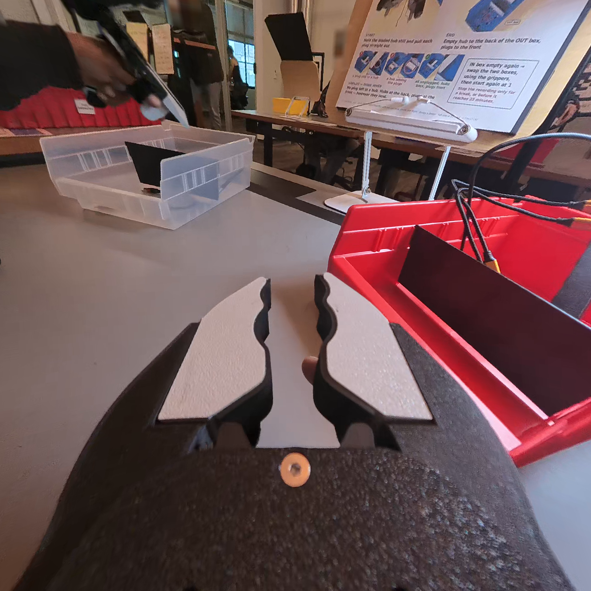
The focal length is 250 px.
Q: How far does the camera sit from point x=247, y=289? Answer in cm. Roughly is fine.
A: 11 cm.
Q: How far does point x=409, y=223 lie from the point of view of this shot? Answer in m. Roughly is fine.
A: 0.27 m.
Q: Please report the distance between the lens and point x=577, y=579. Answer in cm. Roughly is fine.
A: 13 cm.
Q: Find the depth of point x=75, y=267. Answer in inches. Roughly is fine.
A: 12 in.
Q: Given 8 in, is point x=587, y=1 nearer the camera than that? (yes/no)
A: No.
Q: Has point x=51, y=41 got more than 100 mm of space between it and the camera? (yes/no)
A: Yes.
